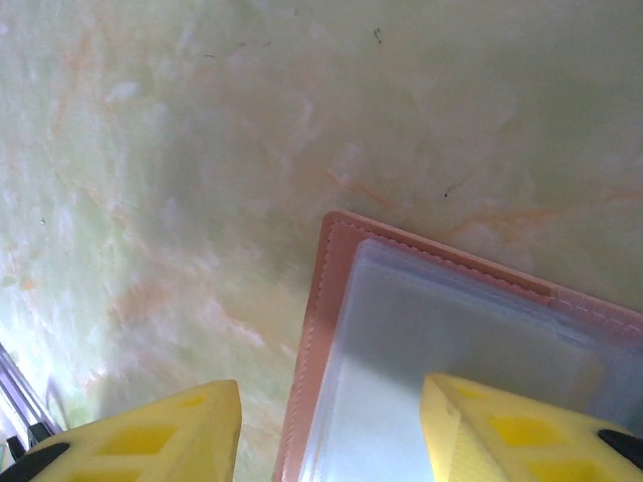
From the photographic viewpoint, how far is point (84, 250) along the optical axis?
0.231 metres

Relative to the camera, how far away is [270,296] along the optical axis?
136 millimetres

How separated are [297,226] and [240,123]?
41 mm

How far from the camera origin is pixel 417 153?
9.5 cm

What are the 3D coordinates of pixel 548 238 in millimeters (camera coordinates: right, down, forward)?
(46, -1, 81)

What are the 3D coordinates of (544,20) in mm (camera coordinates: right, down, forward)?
(43, -43, 75)

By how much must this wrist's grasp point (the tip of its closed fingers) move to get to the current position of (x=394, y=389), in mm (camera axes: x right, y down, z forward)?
(18, 4, 15)

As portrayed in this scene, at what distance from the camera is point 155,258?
18.1cm

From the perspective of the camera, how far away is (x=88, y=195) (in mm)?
215

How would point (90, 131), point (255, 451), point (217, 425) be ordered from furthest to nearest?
1. point (90, 131)
2. point (255, 451)
3. point (217, 425)

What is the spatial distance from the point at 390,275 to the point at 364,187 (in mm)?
25

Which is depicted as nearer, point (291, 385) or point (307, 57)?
point (307, 57)

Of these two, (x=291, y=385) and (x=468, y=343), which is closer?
(x=468, y=343)

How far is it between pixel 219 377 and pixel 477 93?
142 mm

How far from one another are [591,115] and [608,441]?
57 mm

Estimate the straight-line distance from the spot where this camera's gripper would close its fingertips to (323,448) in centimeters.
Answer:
5.0

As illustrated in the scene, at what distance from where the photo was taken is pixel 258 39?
12.1 centimetres

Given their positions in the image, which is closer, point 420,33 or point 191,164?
point 420,33

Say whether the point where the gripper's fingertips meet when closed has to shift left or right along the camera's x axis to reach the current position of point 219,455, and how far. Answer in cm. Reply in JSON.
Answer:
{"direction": "left", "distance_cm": 2.3}

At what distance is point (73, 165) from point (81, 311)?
0.095 metres

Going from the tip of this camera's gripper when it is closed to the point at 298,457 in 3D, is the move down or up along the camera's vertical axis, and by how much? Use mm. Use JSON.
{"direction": "down", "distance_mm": 41}

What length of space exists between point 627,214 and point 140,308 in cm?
20.1

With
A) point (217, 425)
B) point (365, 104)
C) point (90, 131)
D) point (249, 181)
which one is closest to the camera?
point (217, 425)

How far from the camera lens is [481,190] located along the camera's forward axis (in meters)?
0.087

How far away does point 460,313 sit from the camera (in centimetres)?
9.4

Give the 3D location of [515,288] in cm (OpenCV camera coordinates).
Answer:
(4.2, 1.0, 8.6)

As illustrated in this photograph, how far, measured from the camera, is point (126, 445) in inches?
2.79
